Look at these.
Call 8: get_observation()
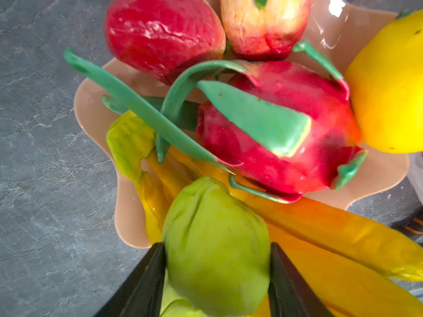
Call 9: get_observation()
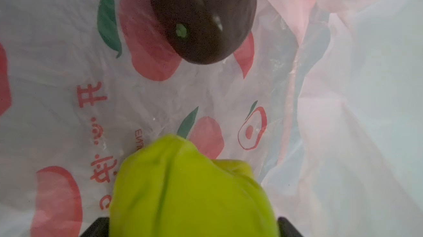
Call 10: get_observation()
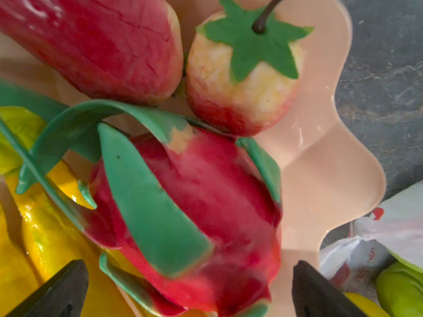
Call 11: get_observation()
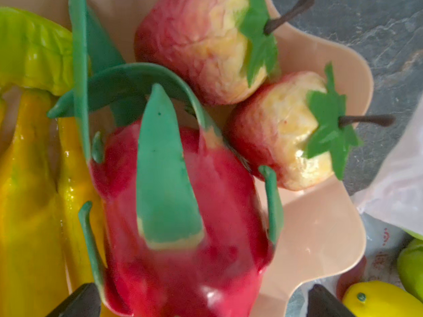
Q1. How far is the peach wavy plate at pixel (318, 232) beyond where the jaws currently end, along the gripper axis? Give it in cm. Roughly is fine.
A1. About 6 centimetres

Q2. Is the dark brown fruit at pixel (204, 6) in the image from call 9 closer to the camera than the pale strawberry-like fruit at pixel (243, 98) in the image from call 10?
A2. No

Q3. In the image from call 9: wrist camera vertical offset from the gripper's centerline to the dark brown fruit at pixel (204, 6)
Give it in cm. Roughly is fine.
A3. Up 8 centimetres

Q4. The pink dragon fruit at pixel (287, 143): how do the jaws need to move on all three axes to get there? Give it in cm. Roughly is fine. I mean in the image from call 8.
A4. Right 4 centimetres; up 5 centimetres; forward 2 centimetres

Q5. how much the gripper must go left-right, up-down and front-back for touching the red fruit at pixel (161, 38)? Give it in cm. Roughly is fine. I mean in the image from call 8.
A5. Left 3 centimetres; up 10 centimetres; forward 5 centimetres

